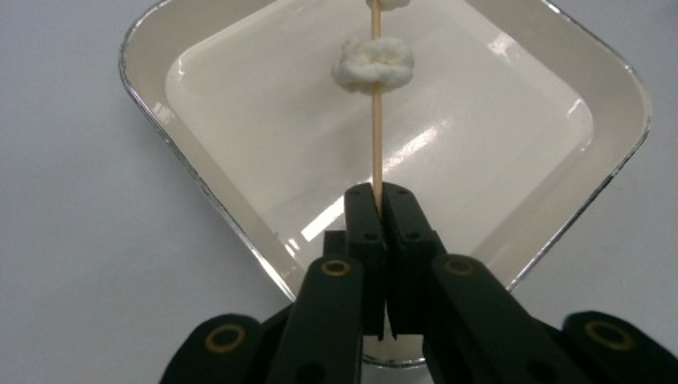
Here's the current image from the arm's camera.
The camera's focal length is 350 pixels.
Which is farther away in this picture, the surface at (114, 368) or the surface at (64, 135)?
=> the surface at (64, 135)
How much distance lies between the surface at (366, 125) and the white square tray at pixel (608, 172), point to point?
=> 8.4 centimeters
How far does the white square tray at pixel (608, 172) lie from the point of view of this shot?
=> 11.6 centimeters
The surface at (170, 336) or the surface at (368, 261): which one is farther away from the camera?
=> the surface at (170, 336)
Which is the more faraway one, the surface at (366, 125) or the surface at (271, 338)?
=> the surface at (366, 125)
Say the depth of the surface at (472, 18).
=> 15.5 centimeters
